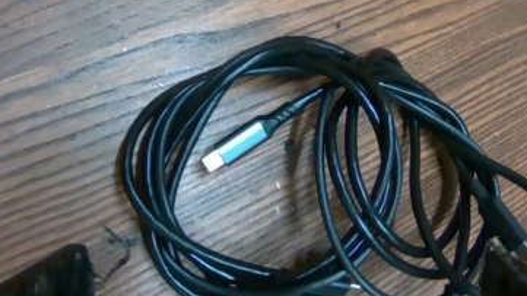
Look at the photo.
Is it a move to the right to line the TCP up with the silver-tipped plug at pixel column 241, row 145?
no
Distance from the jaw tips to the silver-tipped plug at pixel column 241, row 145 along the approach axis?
9.4 cm
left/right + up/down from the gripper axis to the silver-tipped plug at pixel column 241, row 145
left by 2.0 cm, down by 2.7 cm
